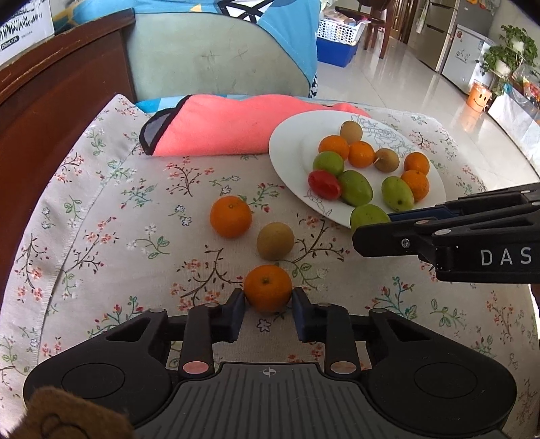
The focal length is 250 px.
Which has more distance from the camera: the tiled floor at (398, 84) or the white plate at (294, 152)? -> the tiled floor
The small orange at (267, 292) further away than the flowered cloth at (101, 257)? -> no
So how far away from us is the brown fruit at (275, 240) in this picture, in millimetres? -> around 178 millimetres
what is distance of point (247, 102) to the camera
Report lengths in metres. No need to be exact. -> around 0.30 metres
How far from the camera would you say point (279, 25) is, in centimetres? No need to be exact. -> around 28 centimetres
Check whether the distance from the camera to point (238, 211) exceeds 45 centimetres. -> no
